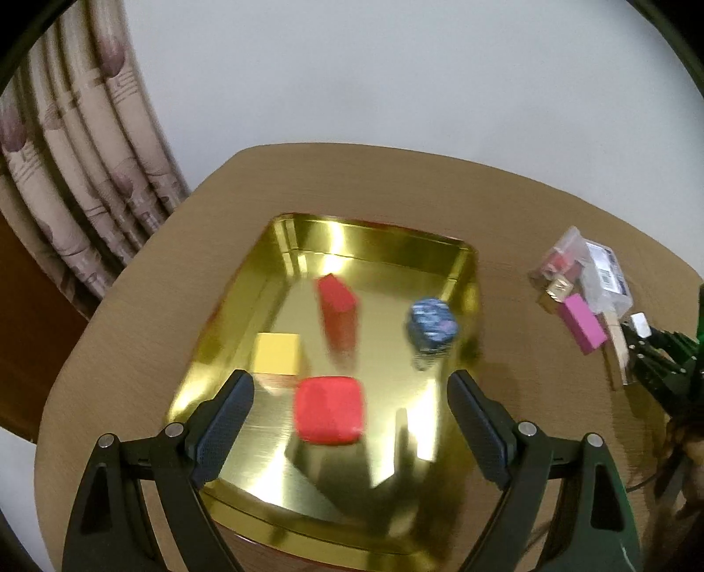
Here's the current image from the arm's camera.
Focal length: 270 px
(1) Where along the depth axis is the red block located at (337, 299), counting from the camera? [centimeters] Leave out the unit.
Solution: 17.7
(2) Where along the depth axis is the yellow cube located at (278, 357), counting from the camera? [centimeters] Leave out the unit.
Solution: 17.7
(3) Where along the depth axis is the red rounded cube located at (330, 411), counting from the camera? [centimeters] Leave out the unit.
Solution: 16.0
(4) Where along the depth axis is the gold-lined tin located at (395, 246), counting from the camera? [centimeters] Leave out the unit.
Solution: 25.5
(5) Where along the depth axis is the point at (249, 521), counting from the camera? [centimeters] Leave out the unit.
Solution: 13.9
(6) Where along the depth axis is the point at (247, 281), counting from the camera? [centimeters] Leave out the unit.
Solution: 20.2
